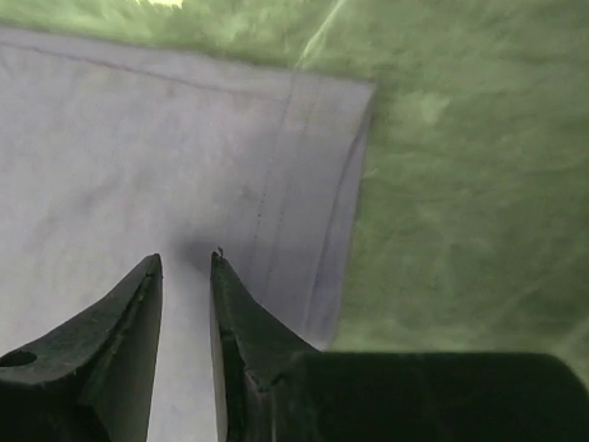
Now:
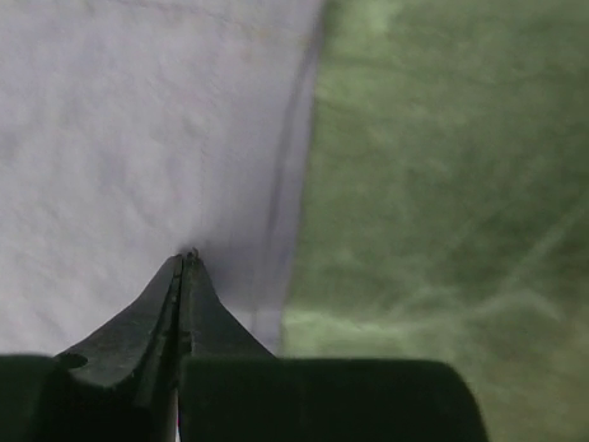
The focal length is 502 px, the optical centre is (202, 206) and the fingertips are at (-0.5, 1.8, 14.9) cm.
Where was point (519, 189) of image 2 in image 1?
[559, 270]
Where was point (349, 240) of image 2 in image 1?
[394, 306]
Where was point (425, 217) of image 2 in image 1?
[468, 289]
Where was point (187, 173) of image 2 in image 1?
[243, 234]
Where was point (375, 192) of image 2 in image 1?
[421, 264]
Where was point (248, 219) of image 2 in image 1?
[296, 278]
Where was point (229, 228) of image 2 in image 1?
[278, 285]
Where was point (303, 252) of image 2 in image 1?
[349, 314]
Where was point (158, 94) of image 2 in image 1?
[222, 165]
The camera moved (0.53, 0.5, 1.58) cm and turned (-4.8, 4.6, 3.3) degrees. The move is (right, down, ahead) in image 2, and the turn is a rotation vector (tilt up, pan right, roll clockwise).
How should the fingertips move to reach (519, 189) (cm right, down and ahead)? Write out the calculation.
In image 1: (559, 270)
Lens distortion: small
Without the rotation = (559, 270) rotated by (4.8, -4.6, -3.3) degrees = (502, 207)
Disparity in y = 207 - 189 = 18 px
Pixels from centre = 207 - 206 = 1 px
Depth = (focal length · move down - pixels from centre · move ahead) / disparity = (502 · 0.5 - 1 · 1.58) / 18 = (251 - 1.58) / 18 = 249.42 / 18 = 13.9 cm
Right of the camera = (x - centre x) · depth / focal length = (519 - 202) · 13.9 / 502 = 8.8 cm
Down from the camera = (y - centre y) · depth / focal length = (189 - 206) · 13.9 / 502 = -0.5 cm
Offset = (right, down, depth) - fingertips = (8.8, -0.5, 13.9) - (-0.5, 1.8, 14.9) = (9.3, -2.3, -1.0) cm
If I closed now, would that point be between the fingertips? no
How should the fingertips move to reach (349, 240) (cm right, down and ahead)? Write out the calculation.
In image 1: (394, 306)
Lens distortion: small, but the point shifts too little to triangulate reliably
Depth by eye ≈ 14.6 cm
Right of the camera = (x - centre x) · depth / focal length = (349 - 202) · 14.6 / 502 = 4.3 cm
Down from the camera = (y - centre y) · depth / focal length = (240 - 206) · 14.6 / 502 = 1.0 cm
Offset = (right, down, depth) - fingertips = (4.3, 1.0, 14.6) - (-0.5, 1.8, 14.9) = (4.8, -0.8, -0.3) cm
If I closed now, would that point be between the fingertips? maybe
